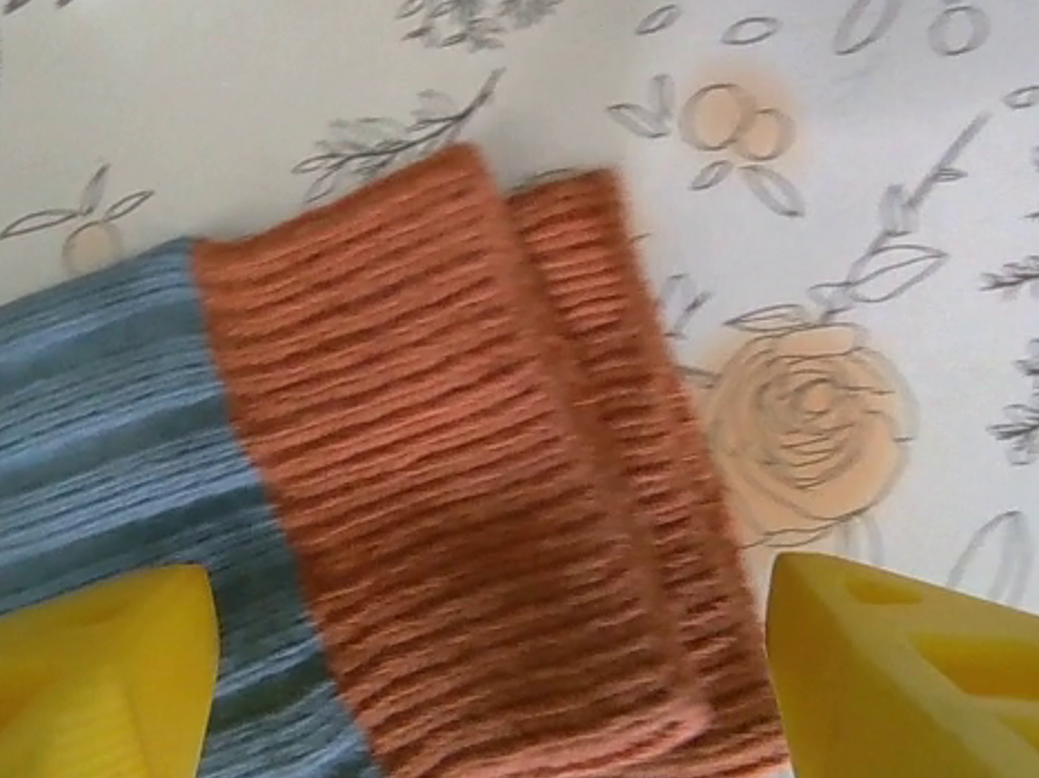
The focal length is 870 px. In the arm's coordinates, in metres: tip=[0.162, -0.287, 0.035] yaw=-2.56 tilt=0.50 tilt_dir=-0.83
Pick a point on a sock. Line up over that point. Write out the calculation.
Sock: at (330, 407)
Spot straight below the gripper: (489, 582)
Gap right in the image ≈ -0.019 m
Gap up in the image ≈ 0.020 m
Image right, in the arm's axes = (cos(yaw), sin(yaw)) = (cos(-2.56), sin(-2.56)) = (-0.836, -0.549)
Image up, in the arm's axes = (-sin(yaw), cos(yaw)) = (0.549, -0.836)
Move = gap right × image right + gap up × image up = -0.019 × (-0.836, -0.549) + 0.020 × (0.549, -0.836) = (0.027, -0.006) m
Goal = tip + move = (0.162, -0.287) + (0.027, -0.006) = (0.189, -0.293) m
Length of the move = √(0.027² + (-0.006)²) = 0.028 m
Lined up before the move (within 0.02 m)? 0.028 ≥ 0.02, so no
